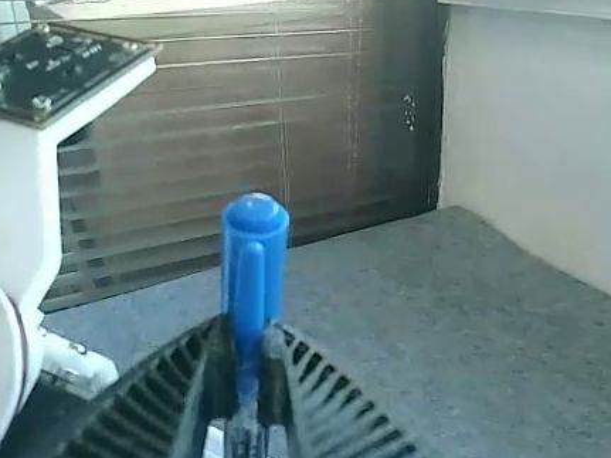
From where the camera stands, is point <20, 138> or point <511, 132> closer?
Point <20, 138>
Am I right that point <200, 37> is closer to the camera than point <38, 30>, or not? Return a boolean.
False
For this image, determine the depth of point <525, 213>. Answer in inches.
~25.6 inches
